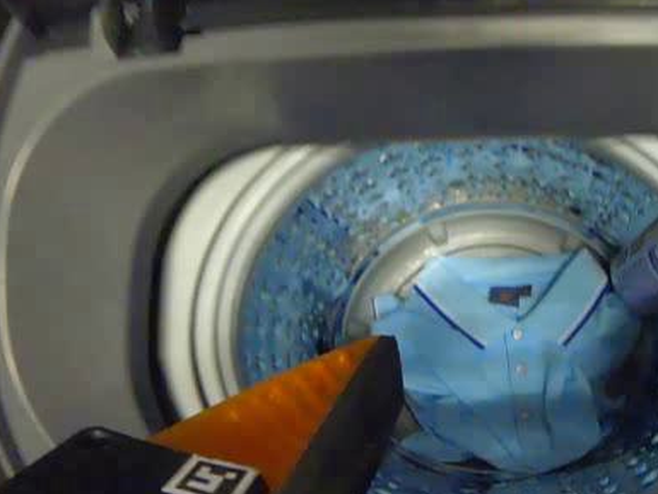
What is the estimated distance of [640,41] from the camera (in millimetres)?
151

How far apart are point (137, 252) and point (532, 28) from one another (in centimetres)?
22.1

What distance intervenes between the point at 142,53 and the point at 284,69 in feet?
0.22

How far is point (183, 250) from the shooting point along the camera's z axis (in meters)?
0.28

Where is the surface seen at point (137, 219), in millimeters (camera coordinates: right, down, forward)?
(-100, -9, 271)

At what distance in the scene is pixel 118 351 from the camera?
0.25 m

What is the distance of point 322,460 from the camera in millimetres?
106

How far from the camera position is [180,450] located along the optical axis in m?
0.11

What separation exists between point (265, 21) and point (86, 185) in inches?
4.71

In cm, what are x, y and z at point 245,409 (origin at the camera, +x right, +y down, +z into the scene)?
(-2.4, 4.5, 12.8)

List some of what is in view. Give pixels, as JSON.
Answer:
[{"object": "drum", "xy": [323, 262]}]

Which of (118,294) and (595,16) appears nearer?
(595,16)

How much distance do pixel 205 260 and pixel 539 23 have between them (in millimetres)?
202

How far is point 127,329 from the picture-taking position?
0.26m

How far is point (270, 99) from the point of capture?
0.722 ft

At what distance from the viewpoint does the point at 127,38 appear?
0.698 feet
